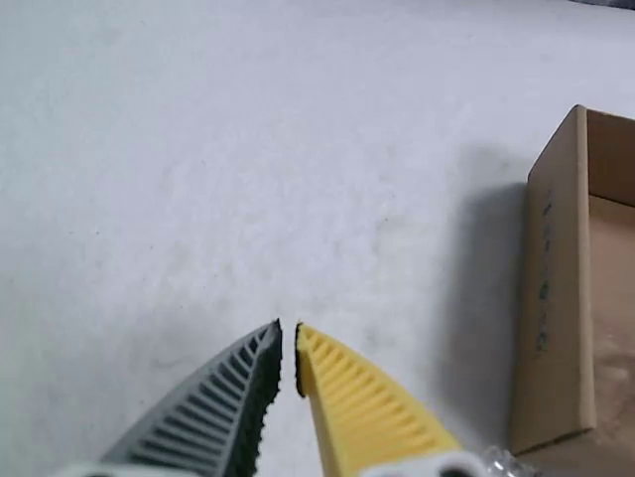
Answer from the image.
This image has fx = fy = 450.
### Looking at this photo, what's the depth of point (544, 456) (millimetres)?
Close to 163 mm.

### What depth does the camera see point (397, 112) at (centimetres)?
Estimated at 27.8 cm.

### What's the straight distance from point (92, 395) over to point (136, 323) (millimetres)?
My estimate is 32 mm.

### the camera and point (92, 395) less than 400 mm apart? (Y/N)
Y

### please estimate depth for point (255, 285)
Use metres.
Around 0.210 m.

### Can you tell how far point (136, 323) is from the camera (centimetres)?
Close to 19.7 cm.

